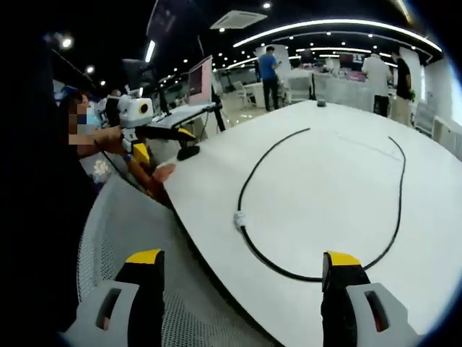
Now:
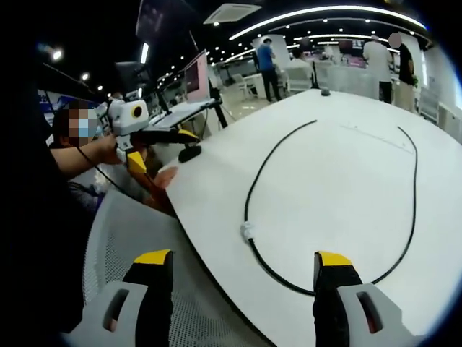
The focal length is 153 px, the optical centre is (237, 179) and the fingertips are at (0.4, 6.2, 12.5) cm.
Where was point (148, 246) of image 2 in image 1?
[144, 238]
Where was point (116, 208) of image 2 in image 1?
[115, 197]
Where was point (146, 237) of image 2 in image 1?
[145, 226]
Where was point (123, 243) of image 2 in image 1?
[120, 234]
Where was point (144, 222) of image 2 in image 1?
[142, 212]
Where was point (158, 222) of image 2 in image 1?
[156, 213]
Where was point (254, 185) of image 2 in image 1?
[248, 182]
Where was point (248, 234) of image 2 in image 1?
[240, 222]
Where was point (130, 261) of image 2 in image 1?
[124, 257]
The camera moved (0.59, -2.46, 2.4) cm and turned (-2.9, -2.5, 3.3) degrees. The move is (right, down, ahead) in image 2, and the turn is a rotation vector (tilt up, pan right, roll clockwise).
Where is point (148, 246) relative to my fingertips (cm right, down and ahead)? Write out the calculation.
Match in image 1: (144, 238)
Lens distortion: too large to triangulate
Estimated depth ≈ 22.7 cm
Right of the camera ≈ -16.6 cm
Down from the camera ≈ 12.5 cm
From the fingertips = (right, down, depth) - fingertips = (-16.6, 12.5, 22.7) - (0.4, 6.2, 12.5) = (-17.0, 6.3, 10.2) cm
Between the fingers? no
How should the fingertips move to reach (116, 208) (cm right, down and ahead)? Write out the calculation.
Match in image 1: (115, 197)
Lens distortion: too large to triangulate
Estimated depth ≈ 23.0 cm
Right of the camera ≈ -24.3 cm
Down from the camera ≈ 5.9 cm
From the fingertips = (right, down, depth) - fingertips = (-24.3, 5.9, 23.0) - (0.4, 6.2, 12.5) = (-24.7, -0.3, 10.5) cm
Between the fingers? no
